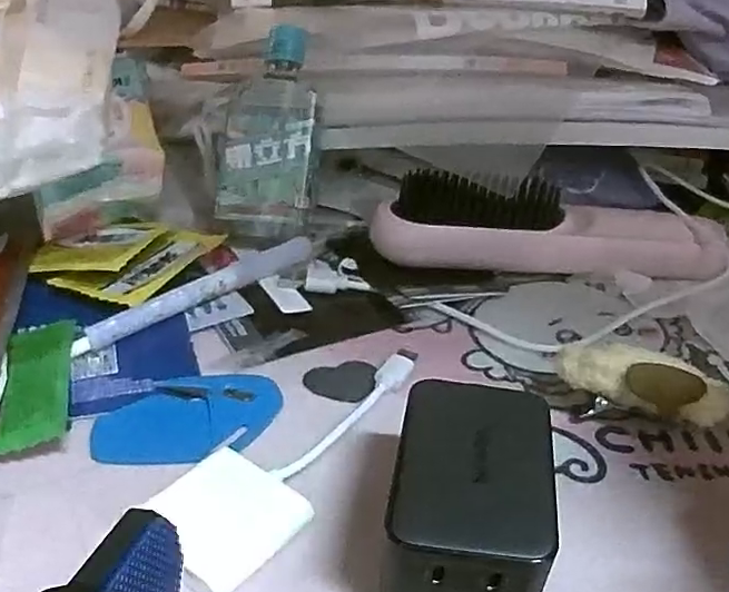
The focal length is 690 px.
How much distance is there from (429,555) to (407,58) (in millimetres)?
291

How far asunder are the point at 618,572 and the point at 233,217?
0.241 metres

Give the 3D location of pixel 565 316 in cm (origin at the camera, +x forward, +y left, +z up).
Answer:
(31.4, -9.5, -0.9)

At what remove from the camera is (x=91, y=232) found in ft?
1.111

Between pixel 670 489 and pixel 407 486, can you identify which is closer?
pixel 407 486

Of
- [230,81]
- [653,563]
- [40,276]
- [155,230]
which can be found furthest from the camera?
[230,81]

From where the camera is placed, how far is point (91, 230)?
336mm

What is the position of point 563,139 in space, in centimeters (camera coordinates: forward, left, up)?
(35.3, -10.6, 8.5)

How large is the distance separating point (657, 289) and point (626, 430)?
4.38 inches

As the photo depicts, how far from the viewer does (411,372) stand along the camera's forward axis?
26.9 cm

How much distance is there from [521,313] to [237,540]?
0.181 meters

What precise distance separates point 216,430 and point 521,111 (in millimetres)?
228

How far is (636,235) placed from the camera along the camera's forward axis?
1.092ft

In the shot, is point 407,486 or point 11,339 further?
point 11,339

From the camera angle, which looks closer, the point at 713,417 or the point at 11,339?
the point at 713,417

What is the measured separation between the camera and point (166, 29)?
44.4 centimetres

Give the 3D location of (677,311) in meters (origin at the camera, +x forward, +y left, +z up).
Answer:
(0.311, -0.153, -0.006)

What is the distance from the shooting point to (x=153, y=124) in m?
0.357

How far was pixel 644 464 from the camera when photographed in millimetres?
227

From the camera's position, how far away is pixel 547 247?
1.077 ft

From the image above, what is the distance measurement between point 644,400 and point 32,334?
0.239 m

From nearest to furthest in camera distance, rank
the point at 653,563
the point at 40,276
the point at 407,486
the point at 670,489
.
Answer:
the point at 407,486
the point at 653,563
the point at 670,489
the point at 40,276

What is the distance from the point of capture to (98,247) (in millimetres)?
319
